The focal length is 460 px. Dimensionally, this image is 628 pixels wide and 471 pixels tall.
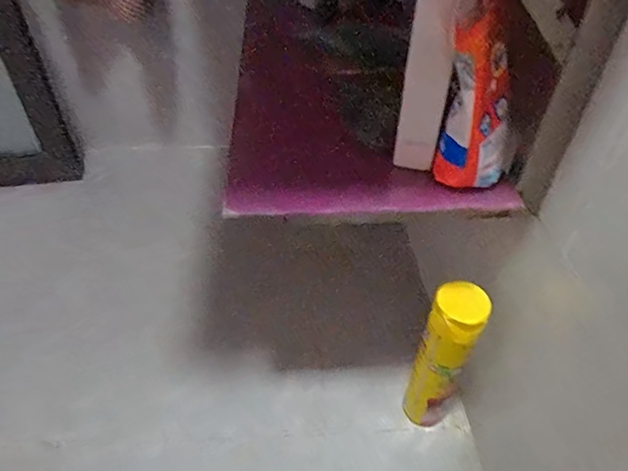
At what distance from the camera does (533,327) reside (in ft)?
1.99

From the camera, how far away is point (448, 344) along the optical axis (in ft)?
1.88

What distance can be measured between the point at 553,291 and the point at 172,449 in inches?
22.63

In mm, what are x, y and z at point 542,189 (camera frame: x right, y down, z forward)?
(244, -49, 491)

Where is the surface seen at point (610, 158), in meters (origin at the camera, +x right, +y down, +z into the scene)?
(0.306, -0.080, 0.475)

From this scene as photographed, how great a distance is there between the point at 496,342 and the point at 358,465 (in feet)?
0.86

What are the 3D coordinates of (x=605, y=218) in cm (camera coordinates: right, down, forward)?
(32.4, -1.9, 51.3)

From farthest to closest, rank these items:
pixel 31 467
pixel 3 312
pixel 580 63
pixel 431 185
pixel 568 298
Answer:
pixel 3 312 → pixel 31 467 → pixel 568 298 → pixel 431 185 → pixel 580 63

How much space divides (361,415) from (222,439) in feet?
0.70

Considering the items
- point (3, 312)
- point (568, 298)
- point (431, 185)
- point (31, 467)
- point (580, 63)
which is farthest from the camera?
point (3, 312)

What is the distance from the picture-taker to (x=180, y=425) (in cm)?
70.5

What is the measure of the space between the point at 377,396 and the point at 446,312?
272 millimetres

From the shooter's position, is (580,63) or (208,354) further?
(208,354)

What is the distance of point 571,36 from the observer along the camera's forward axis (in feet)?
1.25

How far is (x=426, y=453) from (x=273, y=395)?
245 mm

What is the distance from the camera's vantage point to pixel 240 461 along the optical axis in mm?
659

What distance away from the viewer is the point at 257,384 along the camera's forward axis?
735 millimetres

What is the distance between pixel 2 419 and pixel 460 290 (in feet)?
2.34

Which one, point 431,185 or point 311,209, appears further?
point 311,209

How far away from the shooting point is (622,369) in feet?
1.80

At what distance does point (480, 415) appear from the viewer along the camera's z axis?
25.65 inches

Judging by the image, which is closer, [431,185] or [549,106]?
[549,106]

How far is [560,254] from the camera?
55.7 centimetres
